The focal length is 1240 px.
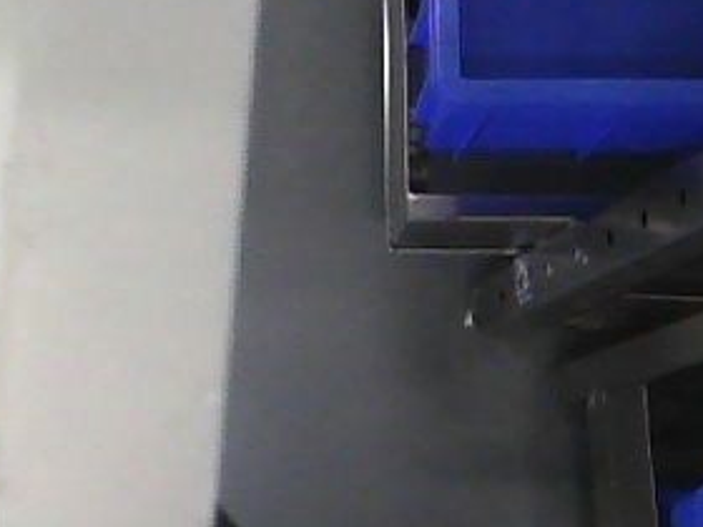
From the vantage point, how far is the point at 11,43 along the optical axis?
0.256 ft

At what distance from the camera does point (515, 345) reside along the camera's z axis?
102.2 centimetres

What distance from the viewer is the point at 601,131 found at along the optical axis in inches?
33.78

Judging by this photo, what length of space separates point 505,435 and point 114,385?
0.94 metres

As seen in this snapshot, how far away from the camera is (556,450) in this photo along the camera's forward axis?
1033mm

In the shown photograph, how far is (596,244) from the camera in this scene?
93.2 cm

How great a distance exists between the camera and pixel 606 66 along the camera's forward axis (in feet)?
3.32

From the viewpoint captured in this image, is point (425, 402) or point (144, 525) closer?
point (144, 525)

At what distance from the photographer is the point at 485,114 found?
83.4 centimetres

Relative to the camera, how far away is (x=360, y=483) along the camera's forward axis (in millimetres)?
976

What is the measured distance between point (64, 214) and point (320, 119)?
96.9 centimetres

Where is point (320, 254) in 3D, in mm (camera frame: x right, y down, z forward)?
(-26, -7, 999)

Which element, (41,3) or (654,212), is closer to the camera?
(41,3)

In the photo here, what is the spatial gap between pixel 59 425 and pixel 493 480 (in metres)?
0.94

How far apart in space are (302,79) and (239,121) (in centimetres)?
98.5

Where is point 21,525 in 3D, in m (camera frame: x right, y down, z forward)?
(-0.020, 0.016, 0.072)

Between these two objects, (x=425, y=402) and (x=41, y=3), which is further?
(x=425, y=402)

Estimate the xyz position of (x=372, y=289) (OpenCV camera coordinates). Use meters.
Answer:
(0.016, 0.021, 0.996)

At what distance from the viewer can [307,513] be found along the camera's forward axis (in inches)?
38.27

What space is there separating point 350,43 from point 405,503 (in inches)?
15.14

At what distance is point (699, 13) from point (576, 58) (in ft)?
0.36
